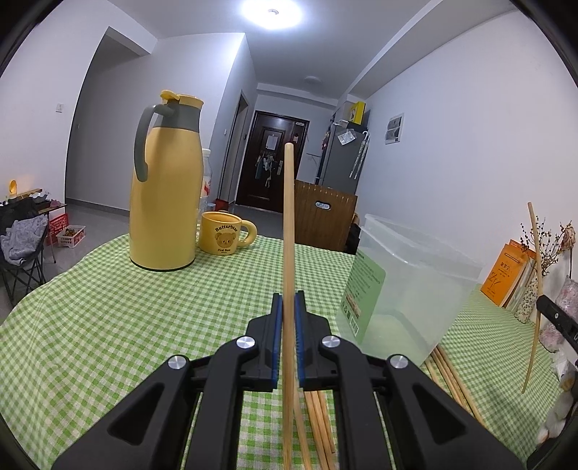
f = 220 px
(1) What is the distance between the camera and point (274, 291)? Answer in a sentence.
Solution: The camera is 0.399m from point (274, 291).
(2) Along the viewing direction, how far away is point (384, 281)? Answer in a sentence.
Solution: I'd estimate 0.217m.
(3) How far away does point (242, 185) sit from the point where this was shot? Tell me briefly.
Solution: About 4.652m.
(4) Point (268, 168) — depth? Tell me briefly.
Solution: About 4.558m.
